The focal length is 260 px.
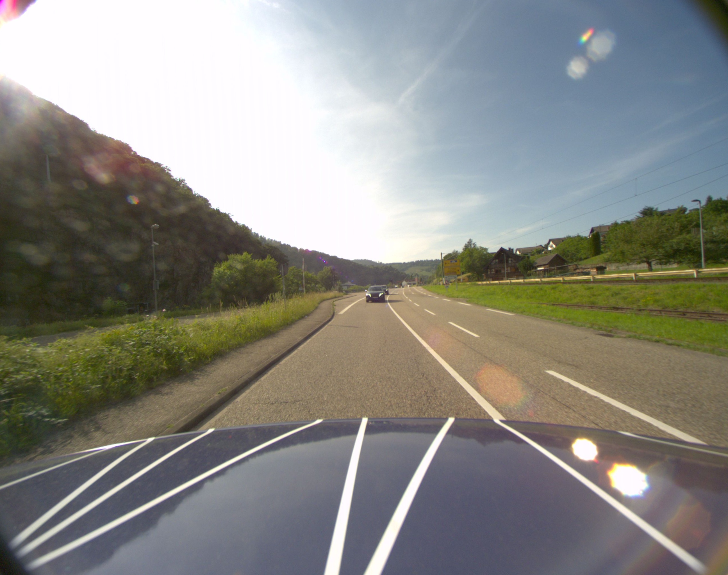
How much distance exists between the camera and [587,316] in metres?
10.4

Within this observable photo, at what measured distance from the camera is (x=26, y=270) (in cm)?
5332

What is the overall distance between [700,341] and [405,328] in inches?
291

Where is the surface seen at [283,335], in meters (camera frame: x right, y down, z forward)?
(-2.84, 1.57, 8.89)

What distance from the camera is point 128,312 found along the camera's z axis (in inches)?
765

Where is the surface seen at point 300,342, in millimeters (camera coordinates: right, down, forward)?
(-1954, 1570, 7746)

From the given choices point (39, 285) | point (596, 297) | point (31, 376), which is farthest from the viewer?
point (39, 285)

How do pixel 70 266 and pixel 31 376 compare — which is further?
pixel 70 266

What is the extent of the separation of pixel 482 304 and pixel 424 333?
11.3 m

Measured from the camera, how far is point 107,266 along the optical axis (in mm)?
67412

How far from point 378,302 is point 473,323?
1518 cm

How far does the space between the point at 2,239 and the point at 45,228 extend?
282 inches

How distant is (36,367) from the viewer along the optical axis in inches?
129

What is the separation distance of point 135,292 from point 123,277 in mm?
4892

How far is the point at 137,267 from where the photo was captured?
234 ft

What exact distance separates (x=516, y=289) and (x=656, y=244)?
68.6ft

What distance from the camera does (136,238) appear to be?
72.8 m

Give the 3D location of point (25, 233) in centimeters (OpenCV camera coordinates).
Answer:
(-7505, -1246, 5645)

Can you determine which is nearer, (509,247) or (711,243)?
(711,243)

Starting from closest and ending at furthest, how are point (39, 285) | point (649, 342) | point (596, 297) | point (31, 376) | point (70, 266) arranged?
1. point (31, 376)
2. point (649, 342)
3. point (596, 297)
4. point (39, 285)
5. point (70, 266)

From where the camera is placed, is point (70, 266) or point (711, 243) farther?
point (70, 266)

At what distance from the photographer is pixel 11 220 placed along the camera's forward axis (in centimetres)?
5498

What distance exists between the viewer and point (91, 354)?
4.17 m
